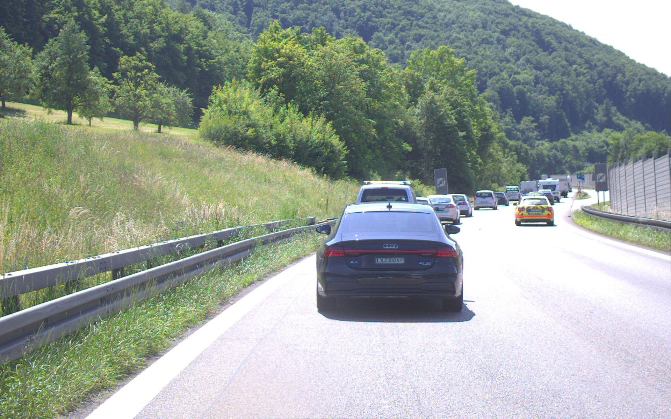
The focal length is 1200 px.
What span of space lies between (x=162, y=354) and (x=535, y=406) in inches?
154

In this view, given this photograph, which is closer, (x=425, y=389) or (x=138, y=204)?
(x=425, y=389)

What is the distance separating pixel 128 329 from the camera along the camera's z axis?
9.91 m

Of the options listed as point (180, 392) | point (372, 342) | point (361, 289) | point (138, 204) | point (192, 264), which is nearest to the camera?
point (180, 392)

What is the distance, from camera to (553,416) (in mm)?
8342

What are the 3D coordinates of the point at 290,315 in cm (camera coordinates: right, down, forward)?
(-54, 139, 1524)

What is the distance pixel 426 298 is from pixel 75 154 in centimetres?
2045

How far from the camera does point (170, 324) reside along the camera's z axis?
11413 millimetres

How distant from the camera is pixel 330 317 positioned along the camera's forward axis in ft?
49.2

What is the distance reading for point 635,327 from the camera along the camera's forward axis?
14063mm

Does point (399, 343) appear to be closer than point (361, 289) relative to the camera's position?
Yes

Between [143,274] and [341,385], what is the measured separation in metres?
4.26

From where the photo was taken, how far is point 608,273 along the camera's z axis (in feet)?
76.3

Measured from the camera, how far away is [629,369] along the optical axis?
1058 centimetres

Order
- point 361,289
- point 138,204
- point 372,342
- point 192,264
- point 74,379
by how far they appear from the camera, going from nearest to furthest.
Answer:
point 74,379, point 372,342, point 361,289, point 192,264, point 138,204

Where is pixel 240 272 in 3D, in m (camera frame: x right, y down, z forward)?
(-1.39, 0.99, 17.92)

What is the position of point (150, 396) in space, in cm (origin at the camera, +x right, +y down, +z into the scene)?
(-138, 144, 903)

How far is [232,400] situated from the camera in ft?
29.1

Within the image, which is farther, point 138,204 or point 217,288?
point 138,204

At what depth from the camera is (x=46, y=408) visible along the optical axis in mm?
7647

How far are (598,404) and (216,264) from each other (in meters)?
9.66

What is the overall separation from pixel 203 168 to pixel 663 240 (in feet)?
71.1

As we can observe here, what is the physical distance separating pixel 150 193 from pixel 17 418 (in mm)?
23617
